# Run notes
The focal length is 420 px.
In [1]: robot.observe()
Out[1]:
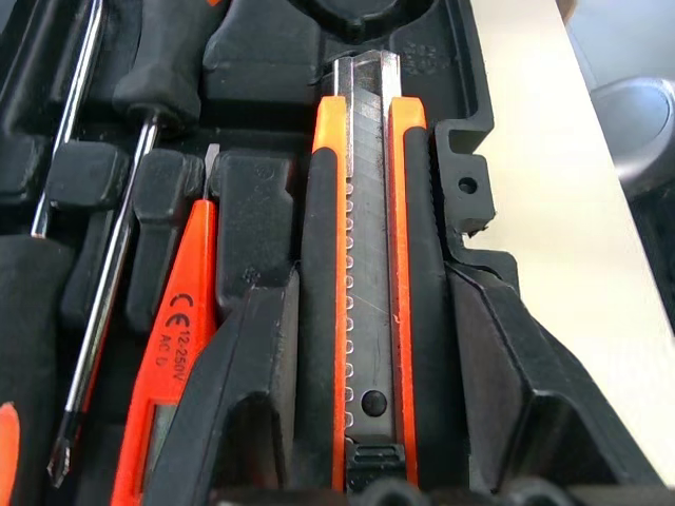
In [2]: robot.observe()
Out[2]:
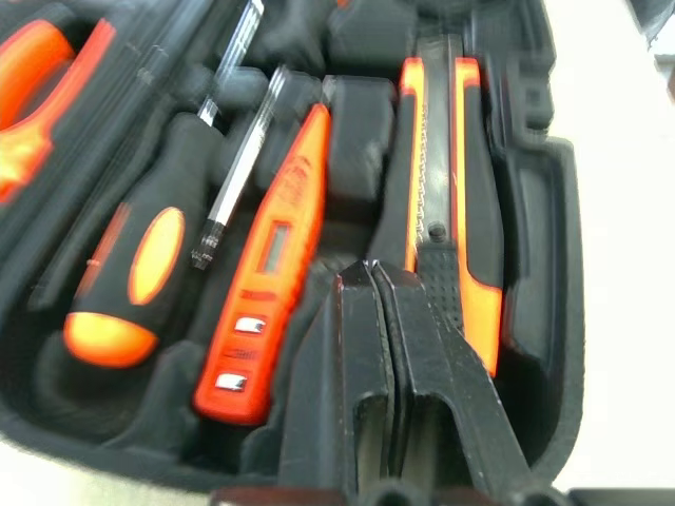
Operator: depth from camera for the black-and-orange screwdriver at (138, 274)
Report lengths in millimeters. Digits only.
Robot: 111
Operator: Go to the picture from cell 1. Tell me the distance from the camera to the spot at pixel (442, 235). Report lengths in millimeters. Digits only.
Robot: 96
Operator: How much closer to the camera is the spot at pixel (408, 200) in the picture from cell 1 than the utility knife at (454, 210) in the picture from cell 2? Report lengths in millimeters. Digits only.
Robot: 22
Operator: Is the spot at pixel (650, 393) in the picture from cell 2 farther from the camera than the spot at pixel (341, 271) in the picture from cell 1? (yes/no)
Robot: yes
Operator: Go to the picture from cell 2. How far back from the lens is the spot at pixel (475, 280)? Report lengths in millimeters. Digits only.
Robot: 108
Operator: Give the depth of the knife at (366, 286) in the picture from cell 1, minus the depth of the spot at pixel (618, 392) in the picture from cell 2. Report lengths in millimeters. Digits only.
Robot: -20
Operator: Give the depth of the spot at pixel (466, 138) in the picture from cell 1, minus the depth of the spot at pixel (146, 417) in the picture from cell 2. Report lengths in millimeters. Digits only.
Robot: 22
